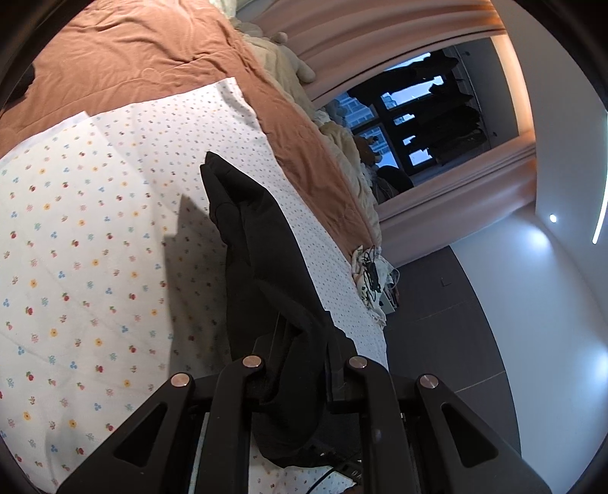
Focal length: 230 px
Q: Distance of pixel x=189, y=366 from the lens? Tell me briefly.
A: 212 millimetres from the camera.
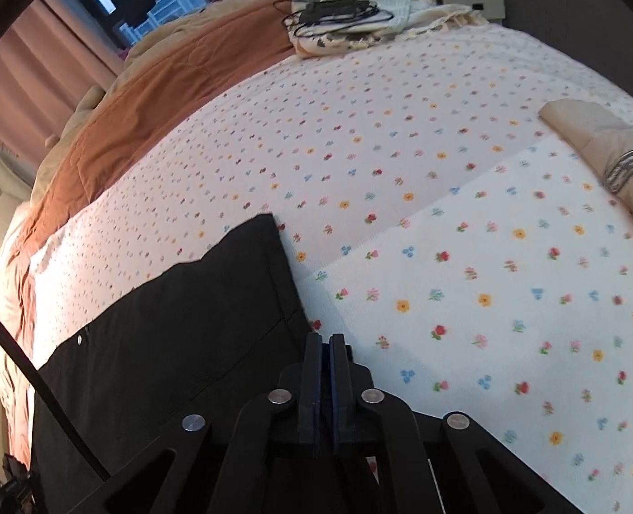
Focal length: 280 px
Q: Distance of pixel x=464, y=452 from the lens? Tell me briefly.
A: 50 millimetres from the camera.
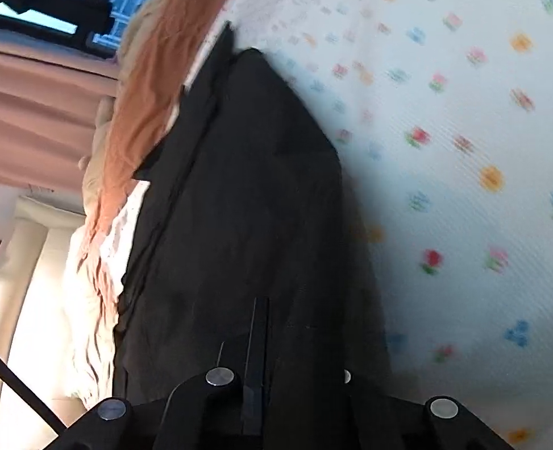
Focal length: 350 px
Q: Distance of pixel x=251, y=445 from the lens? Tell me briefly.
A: 68 millimetres from the camera.
